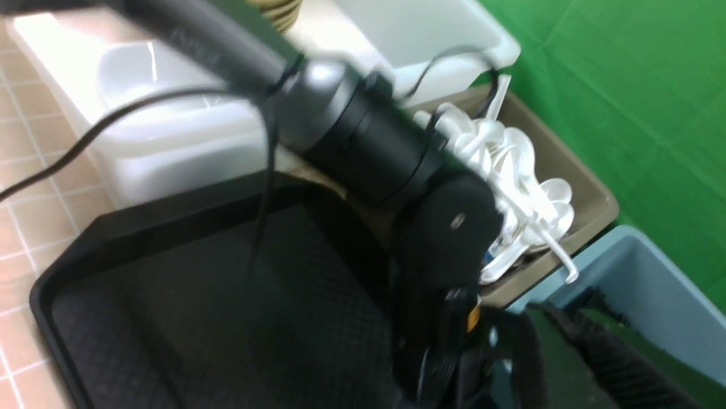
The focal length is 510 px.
[INFO] farther object (pixel (662, 289) | pixel (122, 229)): pixel (662, 289)
[INFO] camera-to-pixel (126, 239) distance: 42.6 cm
[INFO] more distant: pixel (282, 66) or pixel (26, 210): pixel (26, 210)
